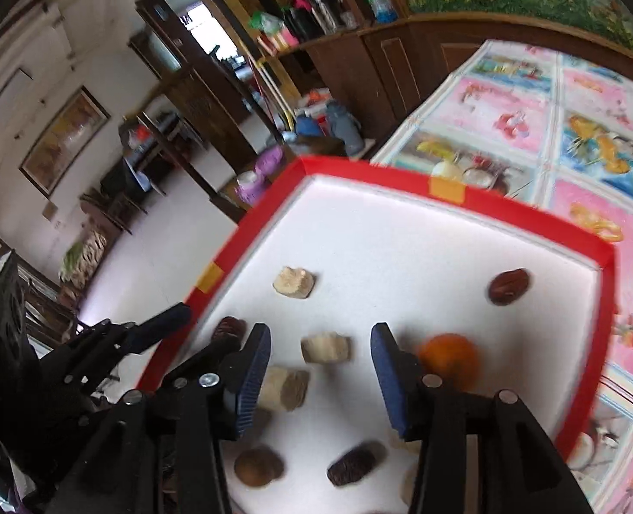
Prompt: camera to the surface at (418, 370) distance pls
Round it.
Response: Around 8 cm

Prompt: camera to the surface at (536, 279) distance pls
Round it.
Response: Around 12 cm

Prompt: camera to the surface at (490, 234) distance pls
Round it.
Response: Around 14 cm

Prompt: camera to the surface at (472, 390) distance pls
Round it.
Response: Around 11 cm

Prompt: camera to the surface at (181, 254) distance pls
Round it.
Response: Around 191 cm

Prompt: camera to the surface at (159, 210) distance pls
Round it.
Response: Around 280 cm

